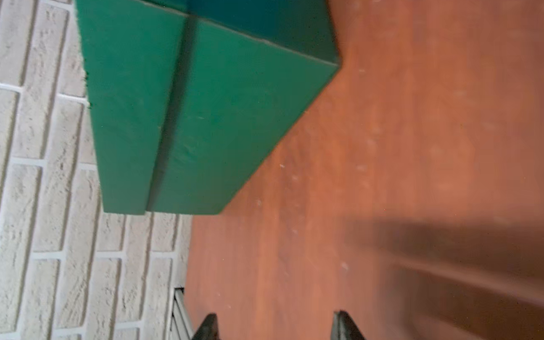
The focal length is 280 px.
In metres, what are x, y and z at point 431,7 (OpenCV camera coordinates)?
(0.057, -0.054, 0.099)

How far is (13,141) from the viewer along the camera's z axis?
0.485m

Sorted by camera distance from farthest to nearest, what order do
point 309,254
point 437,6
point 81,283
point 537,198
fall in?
point 81,283 > point 309,254 > point 437,6 > point 537,198

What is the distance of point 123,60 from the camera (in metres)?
0.128

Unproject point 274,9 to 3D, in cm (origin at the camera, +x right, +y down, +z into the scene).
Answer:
(0.1, -7.3, 13.8)

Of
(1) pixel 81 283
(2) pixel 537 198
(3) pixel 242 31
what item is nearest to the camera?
(2) pixel 537 198

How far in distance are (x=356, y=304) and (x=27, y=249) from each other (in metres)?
0.577

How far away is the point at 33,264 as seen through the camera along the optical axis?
48.4cm

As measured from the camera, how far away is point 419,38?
0.336 feet

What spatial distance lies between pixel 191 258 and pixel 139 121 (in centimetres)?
34.9

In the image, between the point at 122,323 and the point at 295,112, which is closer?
the point at 295,112

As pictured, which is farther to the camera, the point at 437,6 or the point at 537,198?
the point at 437,6

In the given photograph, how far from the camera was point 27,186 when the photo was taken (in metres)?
0.488

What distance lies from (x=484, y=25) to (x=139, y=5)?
11.7 cm

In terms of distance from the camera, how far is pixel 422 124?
97 millimetres

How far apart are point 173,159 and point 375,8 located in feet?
0.513

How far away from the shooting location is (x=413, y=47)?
0.104 metres

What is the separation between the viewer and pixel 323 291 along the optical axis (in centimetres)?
13.7

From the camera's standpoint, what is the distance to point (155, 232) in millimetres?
568

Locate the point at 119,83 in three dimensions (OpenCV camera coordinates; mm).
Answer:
(-73, -39, 139)

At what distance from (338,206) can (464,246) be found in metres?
0.060

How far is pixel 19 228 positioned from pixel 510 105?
63.8 cm

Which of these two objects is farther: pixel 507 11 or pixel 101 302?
pixel 101 302
